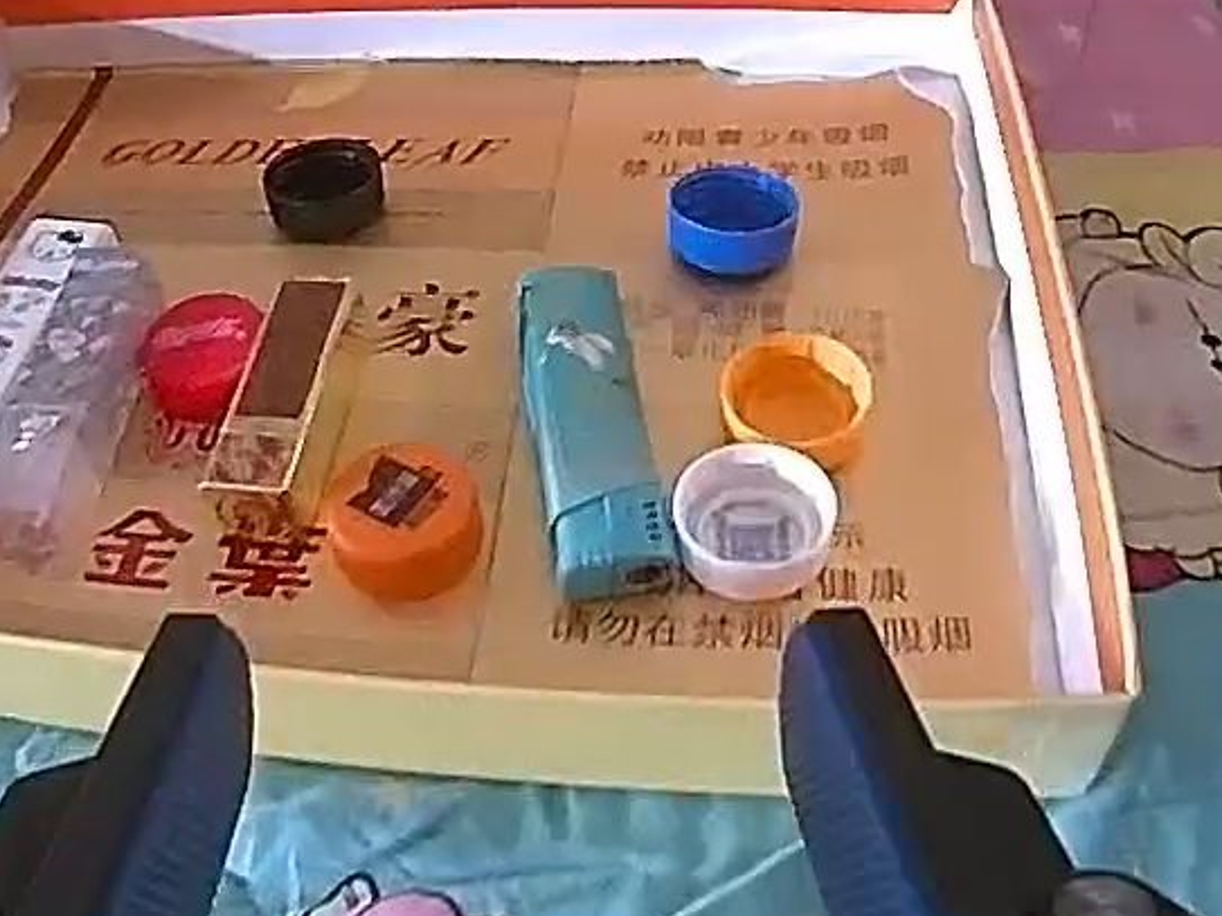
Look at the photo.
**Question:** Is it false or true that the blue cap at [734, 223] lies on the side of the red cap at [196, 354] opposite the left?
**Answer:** true

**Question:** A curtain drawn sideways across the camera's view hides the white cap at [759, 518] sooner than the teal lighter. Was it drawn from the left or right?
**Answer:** right

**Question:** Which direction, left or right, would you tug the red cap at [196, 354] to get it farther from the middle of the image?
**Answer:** left

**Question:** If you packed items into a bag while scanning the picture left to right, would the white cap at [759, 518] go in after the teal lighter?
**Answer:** yes

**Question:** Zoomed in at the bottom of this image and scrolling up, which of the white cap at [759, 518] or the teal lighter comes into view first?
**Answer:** the white cap

